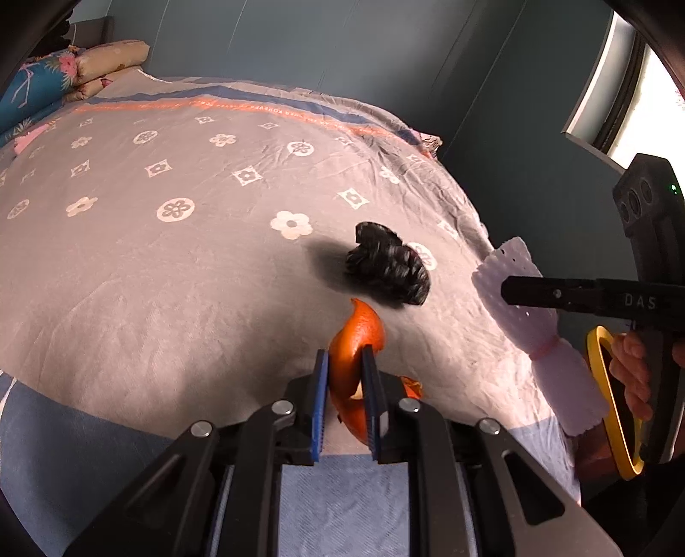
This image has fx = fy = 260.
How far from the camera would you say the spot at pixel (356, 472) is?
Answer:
13.3 centimetres
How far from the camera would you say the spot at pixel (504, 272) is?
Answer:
15.2 centimetres
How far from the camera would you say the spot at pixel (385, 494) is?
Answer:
12.6 centimetres
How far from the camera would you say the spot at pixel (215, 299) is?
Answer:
18.6 centimetres
